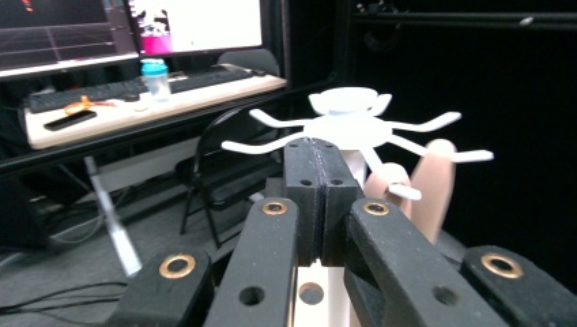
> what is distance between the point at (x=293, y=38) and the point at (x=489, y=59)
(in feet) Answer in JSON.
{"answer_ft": 2.4}
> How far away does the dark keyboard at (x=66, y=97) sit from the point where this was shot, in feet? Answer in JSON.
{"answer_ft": 3.9}
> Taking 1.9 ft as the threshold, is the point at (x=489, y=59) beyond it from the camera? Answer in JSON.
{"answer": true}
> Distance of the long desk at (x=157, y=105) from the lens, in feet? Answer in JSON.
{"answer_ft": 3.8}
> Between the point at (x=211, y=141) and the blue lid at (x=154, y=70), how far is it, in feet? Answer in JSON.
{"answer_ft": 1.2}
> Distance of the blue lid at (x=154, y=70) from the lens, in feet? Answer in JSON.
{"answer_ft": 3.7}
